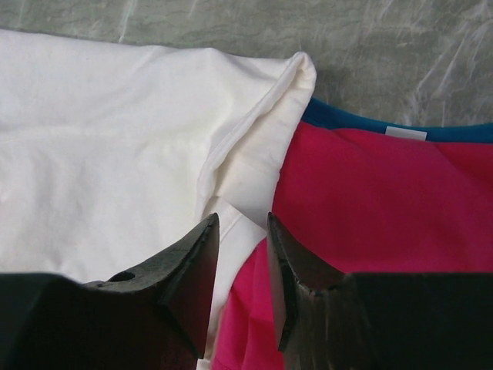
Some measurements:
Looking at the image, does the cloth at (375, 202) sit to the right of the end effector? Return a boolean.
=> true
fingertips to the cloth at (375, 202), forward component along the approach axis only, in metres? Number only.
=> 0.010
